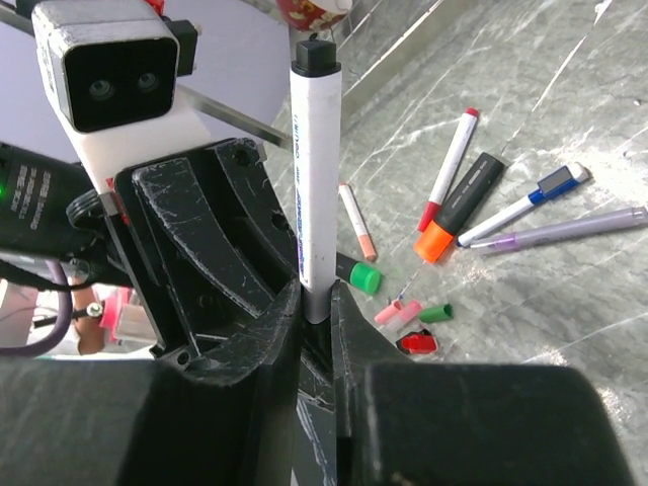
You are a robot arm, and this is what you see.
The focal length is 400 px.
Range to pixel 317,384? No need to be exact.
roughly 0.16 m

How far is pixel 514,83 from where the picture was taken? No need to be exact.
roughly 0.34 m

nearer the camera? pixel 369,232 or pixel 272,327
pixel 272,327

Could you estimate how far pixel 533,271 is from the camera? No need to be exact.
roughly 0.29 m

Guess how far pixel 236,35 is from the lens. No need to be exact.
roughly 0.68 m

